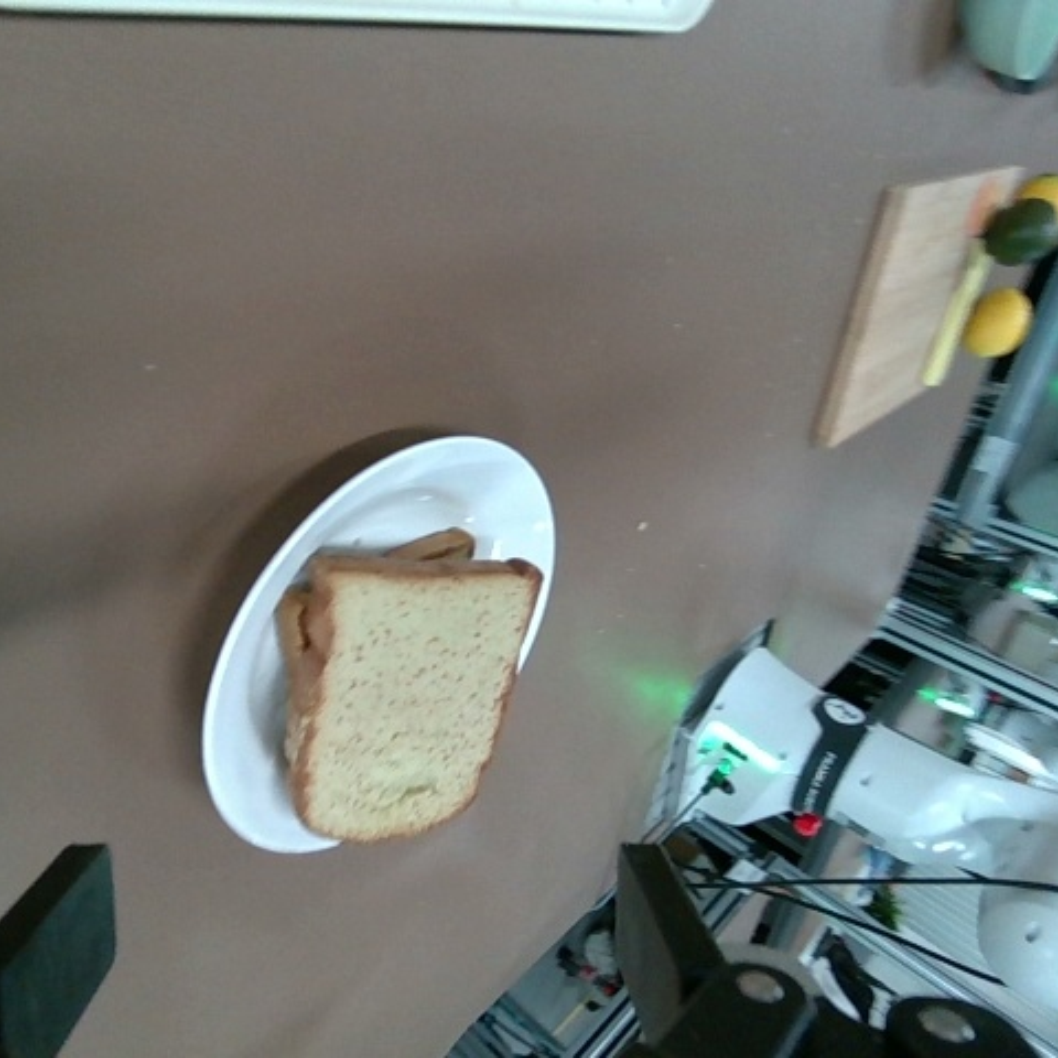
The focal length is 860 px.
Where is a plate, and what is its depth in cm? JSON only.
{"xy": [470, 483], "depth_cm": 41.4}
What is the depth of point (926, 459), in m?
1.201
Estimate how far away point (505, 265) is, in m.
0.402
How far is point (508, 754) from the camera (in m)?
0.614
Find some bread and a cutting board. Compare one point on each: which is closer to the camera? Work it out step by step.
Bread: pixel (402, 649), depth ≈ 37.4 cm
Cutting board: pixel (915, 254), depth ≈ 76.9 cm
Comparison: 37.4 < 76.9
Answer: bread
